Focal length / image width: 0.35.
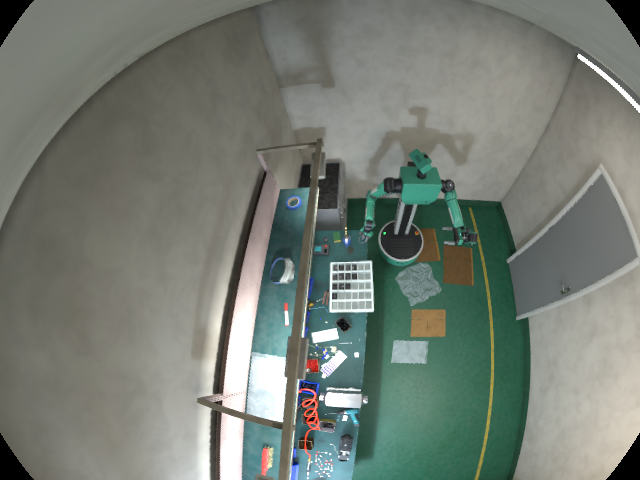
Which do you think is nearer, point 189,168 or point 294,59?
point 189,168

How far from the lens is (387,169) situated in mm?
2638

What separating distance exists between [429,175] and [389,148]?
91.6 centimetres

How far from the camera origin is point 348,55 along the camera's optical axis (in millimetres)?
1434

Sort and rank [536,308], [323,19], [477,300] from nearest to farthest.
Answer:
[323,19]
[536,308]
[477,300]

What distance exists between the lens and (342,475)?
1129 millimetres

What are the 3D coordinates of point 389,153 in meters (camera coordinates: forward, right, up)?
(2.401, 0.808, 1.005)

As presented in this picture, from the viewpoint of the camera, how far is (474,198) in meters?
2.847

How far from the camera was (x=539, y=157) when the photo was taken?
1.693m

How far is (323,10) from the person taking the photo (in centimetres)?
107.6

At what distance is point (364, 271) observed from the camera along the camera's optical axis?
6.251ft

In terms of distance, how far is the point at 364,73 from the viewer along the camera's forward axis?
5.168 ft

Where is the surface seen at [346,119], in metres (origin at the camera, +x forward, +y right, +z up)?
(2.060, 0.270, 1.228)

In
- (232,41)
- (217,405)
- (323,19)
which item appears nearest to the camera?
(217,405)

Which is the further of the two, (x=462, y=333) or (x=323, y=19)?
(x=462, y=333)

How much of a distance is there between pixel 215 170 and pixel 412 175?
1.398 m

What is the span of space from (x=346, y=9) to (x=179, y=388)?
2519 millimetres

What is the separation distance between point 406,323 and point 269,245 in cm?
193.7

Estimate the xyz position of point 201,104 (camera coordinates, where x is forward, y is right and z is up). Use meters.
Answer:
(0.825, -0.559, 0.639)

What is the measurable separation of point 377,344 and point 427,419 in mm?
1190

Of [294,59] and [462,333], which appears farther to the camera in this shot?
[462,333]

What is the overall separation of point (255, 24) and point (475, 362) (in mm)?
4096

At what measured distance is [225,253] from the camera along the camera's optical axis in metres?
1.121
